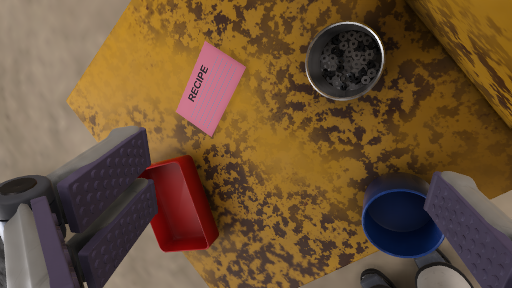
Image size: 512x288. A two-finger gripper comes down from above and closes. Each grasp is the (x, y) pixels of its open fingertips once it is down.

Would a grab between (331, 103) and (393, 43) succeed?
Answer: Yes

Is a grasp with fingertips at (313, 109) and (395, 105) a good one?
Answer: No

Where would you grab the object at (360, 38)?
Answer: [[310, 41], [392, 56]]

